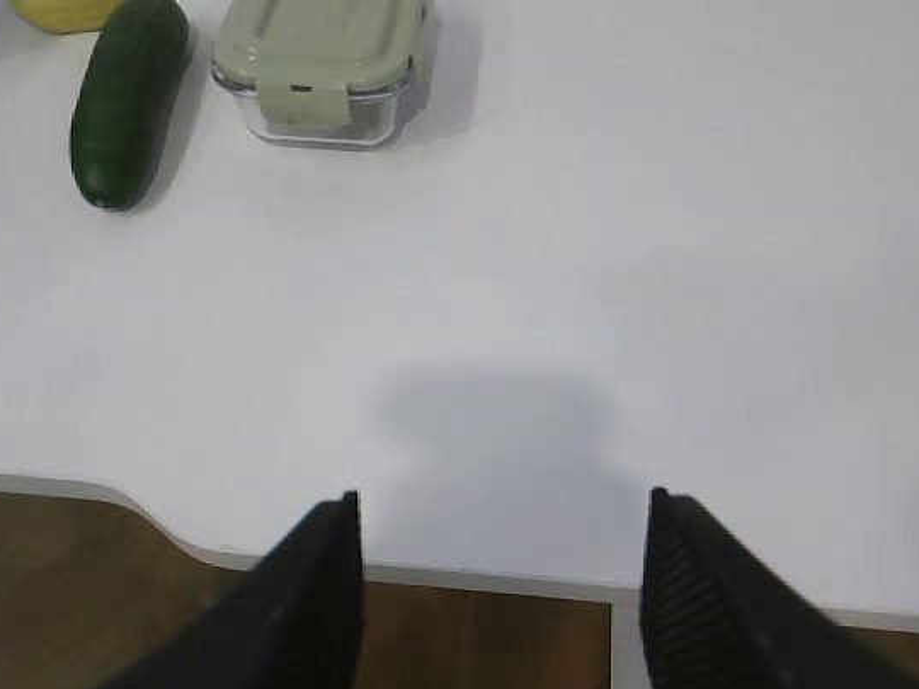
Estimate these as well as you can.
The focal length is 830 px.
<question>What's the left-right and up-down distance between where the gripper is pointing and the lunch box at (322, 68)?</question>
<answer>Slide 8.3cm to the left and 4.0cm up.</answer>
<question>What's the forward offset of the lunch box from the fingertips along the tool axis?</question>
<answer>35.0cm from the fingertips.</answer>
